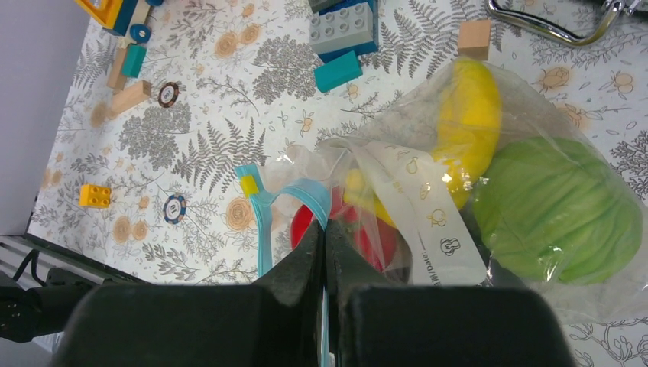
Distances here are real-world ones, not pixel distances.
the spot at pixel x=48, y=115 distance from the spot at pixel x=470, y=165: 0.80m
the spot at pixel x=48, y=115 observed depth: 0.66m
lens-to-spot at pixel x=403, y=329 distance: 0.03m
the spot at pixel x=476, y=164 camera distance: 0.21m
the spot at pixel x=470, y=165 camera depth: 0.21m
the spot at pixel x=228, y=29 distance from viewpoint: 0.46m
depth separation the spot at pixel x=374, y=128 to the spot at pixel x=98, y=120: 0.22m
